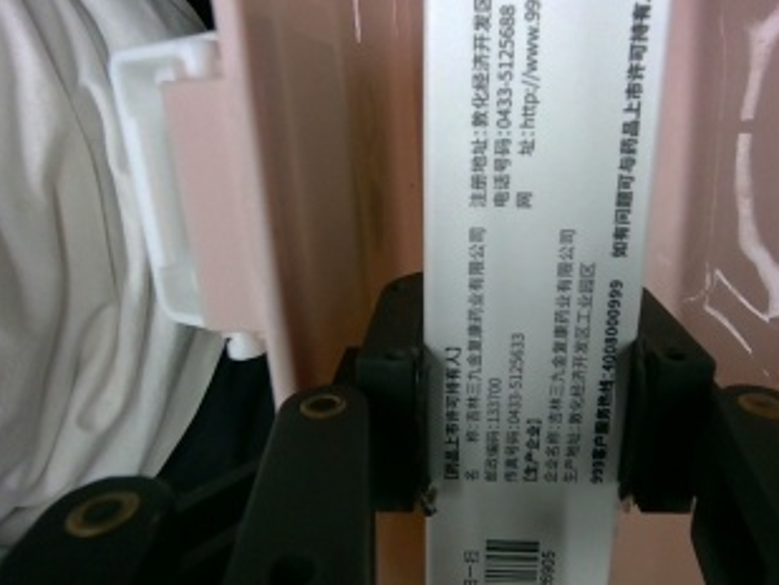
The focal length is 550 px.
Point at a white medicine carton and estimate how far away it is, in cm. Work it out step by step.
Pixel: (535, 233)
Opposite edges: (425, 280), (639, 283)
Span in the image = √((639 − 425)² + (283 − 280)²) = 214 px
Actual span ≈ 2.8 cm
Distance from the camera = focal length × actual span / span in the image = 550 × 2.8 / 214 = 7.2 cm
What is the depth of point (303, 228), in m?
0.079
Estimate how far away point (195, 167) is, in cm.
6.7
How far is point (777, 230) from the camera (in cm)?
18.9
